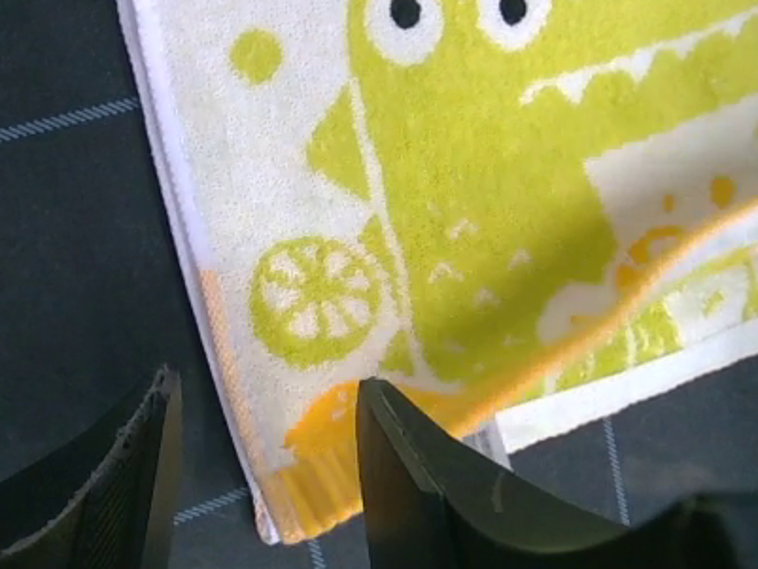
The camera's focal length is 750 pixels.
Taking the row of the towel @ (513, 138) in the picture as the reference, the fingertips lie below it.
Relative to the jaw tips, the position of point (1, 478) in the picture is lower.
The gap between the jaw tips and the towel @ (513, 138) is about 11.7 centimetres.
